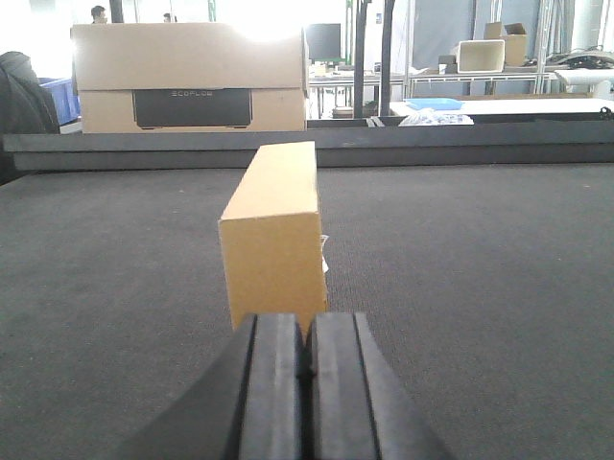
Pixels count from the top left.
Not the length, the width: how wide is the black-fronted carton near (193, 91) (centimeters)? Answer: 21.5cm
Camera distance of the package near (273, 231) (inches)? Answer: 9.8in
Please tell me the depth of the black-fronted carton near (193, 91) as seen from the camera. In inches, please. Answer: 39.4in
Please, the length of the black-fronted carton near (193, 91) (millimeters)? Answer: 476mm
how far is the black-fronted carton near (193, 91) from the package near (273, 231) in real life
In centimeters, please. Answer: 82.1cm
